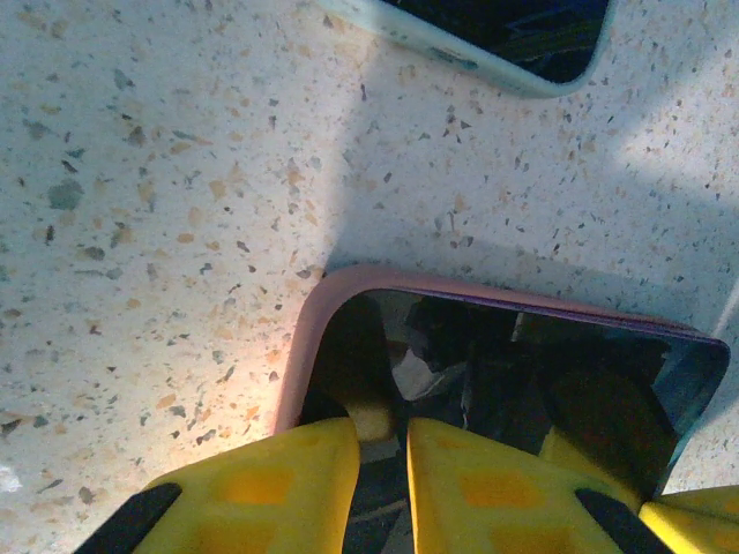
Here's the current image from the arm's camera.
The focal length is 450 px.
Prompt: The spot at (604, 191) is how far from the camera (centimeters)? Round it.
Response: 13 cm

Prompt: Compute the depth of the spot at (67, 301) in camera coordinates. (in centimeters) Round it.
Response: 7 cm

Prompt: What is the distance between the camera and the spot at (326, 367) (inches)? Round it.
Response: 3 in

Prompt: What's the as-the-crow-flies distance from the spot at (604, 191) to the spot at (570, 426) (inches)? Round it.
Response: 3 in

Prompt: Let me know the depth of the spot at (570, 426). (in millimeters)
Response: 125 mm

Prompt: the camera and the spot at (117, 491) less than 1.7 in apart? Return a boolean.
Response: False

